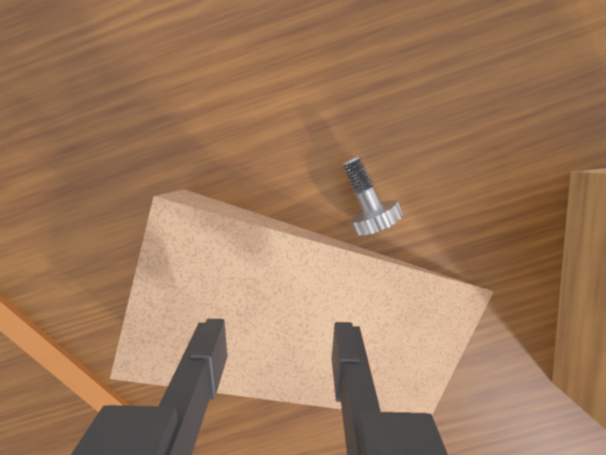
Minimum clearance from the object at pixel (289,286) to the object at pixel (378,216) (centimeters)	0.8 centimetres
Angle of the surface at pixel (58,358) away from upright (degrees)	89 deg
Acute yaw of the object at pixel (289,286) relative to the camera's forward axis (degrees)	69 deg
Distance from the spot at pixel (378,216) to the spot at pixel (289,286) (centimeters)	5.2 centimetres
